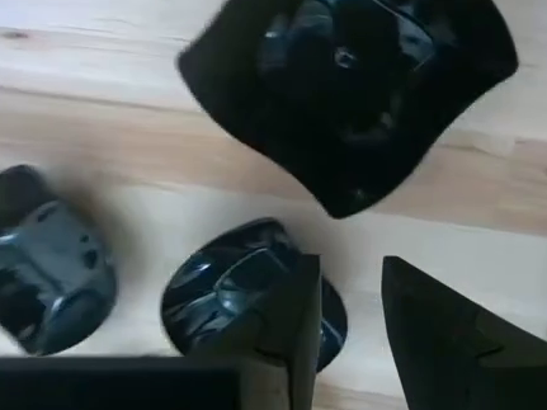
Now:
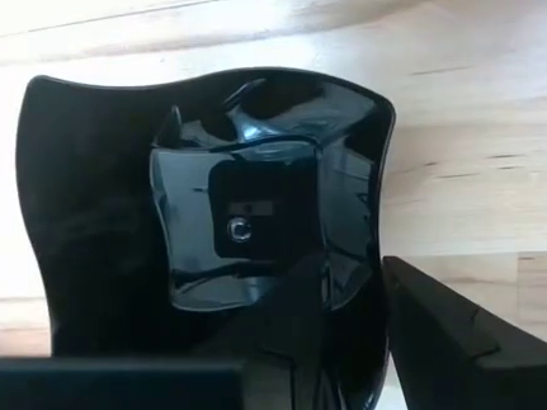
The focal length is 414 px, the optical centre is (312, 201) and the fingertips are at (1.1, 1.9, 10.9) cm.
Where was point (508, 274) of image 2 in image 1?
[502, 151]
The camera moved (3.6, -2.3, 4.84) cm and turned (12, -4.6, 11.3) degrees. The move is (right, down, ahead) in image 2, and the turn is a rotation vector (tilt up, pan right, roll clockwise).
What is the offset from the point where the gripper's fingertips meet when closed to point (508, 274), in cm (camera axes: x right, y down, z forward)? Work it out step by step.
Match in image 1: (502, 151)
Lens distortion: small
Without the rotation = (502, 151) rotated by (-12, 4.6, -11.3) degrees = (535, 197)
Parallax in y = 197 − 274 = -77 px
Pixels from centre = 197 − 201 = -4 px
Depth = (focal length × move down − pixels from centre × move ahead) ÷ parallax = (414 × (-2.3) − (-4) × 4.84) ÷ (-77) = (-952.2 − (-19.36)) ÷ (-77) = -932.84 ÷ (-77) = 12.1 cm
Right of the camera = (x − centre x) × depth ÷ focal length = (508 − 312) × 12.1 ÷ 414 = 5.7 cm
Down from the camera = (y − centre y) × depth ÷ focal length = (274 − 201) × 12.1 ÷ 414 = 2.1 cm
Offset = (right, down, depth) − fingertips = (5.7, 2.1, 12.1) − (1.1, 1.9, 10.9) = (4.6, 0.2, 1.2) cm
Would closing now pinch that exact spot? maybe
